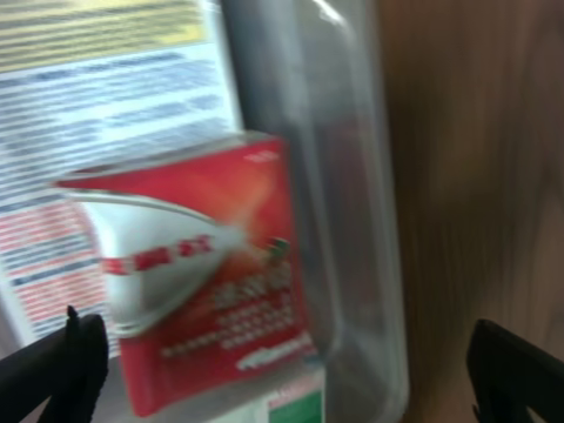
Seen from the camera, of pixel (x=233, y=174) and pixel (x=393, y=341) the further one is pixel (x=393, y=341).
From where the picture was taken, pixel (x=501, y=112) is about 236 mm away.
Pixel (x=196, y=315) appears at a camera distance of 122 mm.
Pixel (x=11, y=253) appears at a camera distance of 148 mm.
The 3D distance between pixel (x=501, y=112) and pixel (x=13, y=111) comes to 254 mm.
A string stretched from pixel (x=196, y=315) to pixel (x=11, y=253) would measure 84 mm.
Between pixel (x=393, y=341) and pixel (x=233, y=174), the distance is 190 mm.
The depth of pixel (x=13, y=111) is 132 mm.
